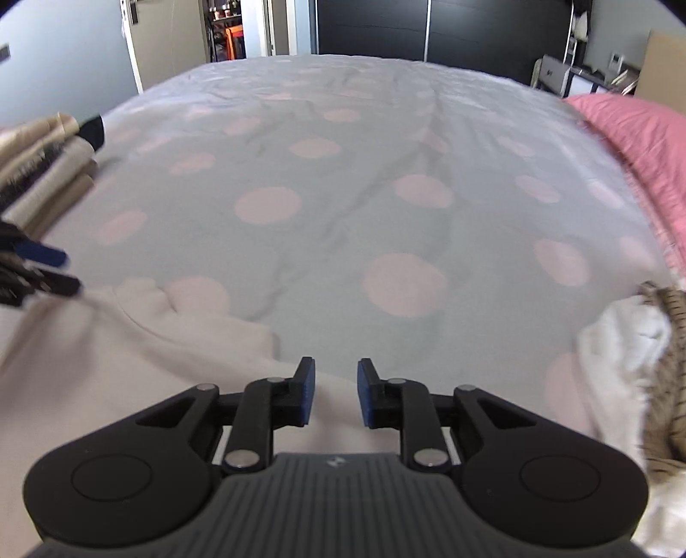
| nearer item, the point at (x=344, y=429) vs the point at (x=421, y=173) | the point at (x=344, y=429) |
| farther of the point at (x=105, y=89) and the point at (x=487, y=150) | the point at (x=105, y=89) |
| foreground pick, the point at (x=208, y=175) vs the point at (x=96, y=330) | the point at (x=96, y=330) |
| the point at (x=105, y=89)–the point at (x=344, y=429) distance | 2137 millimetres |
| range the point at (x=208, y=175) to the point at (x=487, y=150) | 426 millimetres |
